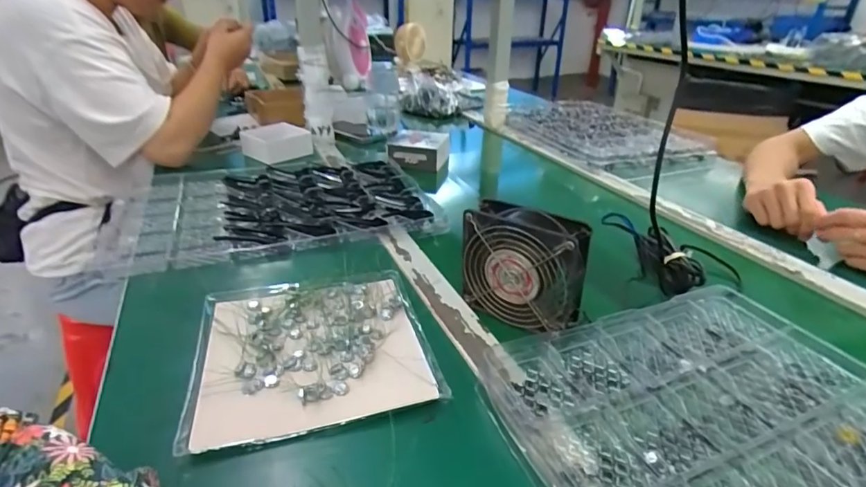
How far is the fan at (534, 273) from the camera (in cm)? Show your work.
Endpoints: (527, 207), (527, 330)
Actual size ≈ 12.4 cm
Apparent size = 330 − 207 = 123 px
Focal length ≈ 470 px
Distance = focal length × actual size ÷ apparent size = 470 × 12.4 ÷ 123 = 47.4 cm
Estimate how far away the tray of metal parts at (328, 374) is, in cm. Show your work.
Endpoints: (176, 432), (451, 390)
Actual size ≈ 25.9 cm
Apparent size = √((451 − 176)² + (432 − 390)²) = 278 px
Distance = focal length × actual size ÷ apparent size = 470 × 25.9 ÷ 278 = 43.8 cm
